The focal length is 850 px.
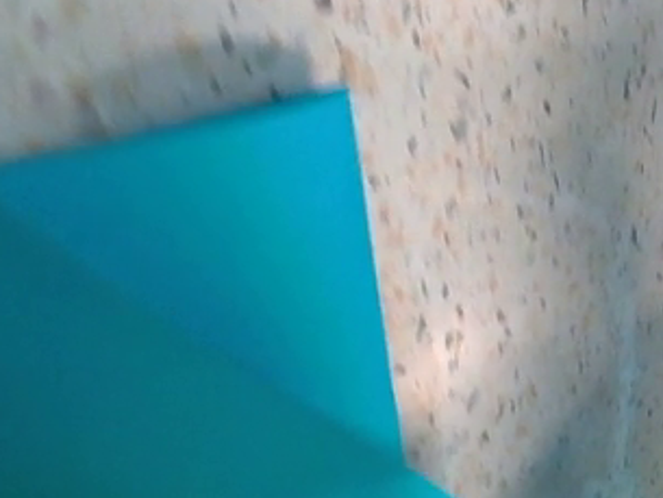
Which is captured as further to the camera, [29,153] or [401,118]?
[401,118]

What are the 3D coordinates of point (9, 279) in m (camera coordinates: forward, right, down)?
(0.076, -0.027, 0.003)

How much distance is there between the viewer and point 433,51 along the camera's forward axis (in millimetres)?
121

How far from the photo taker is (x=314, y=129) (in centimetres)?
10.0

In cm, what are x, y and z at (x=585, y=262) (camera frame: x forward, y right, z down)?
(16.3, 5.0, 0.2)

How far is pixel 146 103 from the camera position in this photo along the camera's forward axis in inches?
3.41

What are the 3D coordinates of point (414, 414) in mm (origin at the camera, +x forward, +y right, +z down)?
(123, 12, 24)

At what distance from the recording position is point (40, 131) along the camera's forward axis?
3.10 inches

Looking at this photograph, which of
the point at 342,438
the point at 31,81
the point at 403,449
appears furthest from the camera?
the point at 403,449

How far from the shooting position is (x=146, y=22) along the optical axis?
0.09 metres

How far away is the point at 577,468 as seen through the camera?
0.552ft

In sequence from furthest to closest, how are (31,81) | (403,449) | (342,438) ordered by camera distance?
(403,449), (342,438), (31,81)

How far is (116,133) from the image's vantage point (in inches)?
3.32

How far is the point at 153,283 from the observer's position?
8.6cm

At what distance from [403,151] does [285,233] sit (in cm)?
2.7

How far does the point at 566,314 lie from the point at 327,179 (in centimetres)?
7.5

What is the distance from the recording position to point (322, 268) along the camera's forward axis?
10.3 cm

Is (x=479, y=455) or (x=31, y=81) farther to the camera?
(x=479, y=455)

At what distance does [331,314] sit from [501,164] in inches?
1.87

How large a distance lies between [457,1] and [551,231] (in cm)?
4.7

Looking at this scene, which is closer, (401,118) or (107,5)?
(107,5)

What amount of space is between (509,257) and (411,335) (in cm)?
2.9

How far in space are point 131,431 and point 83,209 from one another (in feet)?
0.07
